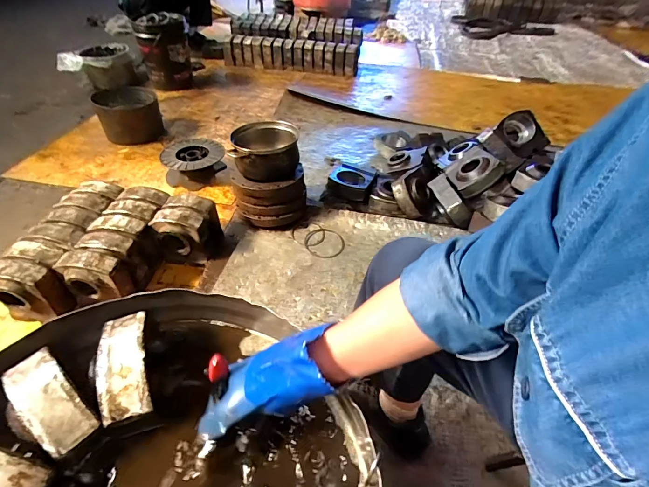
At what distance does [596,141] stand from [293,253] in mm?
992

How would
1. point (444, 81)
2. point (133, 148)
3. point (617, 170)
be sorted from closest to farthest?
point (617, 170)
point (133, 148)
point (444, 81)

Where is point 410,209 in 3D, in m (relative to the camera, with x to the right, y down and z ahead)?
(0.321, -0.126, 1.339)

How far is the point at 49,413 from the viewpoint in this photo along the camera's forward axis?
0.458 m

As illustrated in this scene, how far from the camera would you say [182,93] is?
2.036 metres

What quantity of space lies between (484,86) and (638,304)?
2.354 metres

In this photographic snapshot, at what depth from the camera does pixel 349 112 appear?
192.8cm

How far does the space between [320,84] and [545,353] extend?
222.0 centimetres

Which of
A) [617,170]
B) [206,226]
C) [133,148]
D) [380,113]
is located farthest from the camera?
[380,113]

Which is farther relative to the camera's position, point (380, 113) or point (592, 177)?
point (380, 113)

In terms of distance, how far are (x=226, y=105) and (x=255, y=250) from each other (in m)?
1.159

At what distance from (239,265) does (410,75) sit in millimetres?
1992

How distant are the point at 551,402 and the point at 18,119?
8.101 ft

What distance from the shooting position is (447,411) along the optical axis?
85.1cm

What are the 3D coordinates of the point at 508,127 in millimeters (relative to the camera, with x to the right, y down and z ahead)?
(803, -506, 1567)

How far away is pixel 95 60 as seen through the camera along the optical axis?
7.243ft

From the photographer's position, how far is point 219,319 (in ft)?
2.095

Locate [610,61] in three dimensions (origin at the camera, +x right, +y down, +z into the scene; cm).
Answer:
(159.5, -101.5, 200.3)

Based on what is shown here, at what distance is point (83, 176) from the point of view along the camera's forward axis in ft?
5.159

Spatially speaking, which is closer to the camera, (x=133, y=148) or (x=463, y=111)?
(x=133, y=148)

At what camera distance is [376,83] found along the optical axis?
2335 mm

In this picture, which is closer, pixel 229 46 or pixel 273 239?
pixel 273 239

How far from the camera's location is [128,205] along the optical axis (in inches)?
44.32
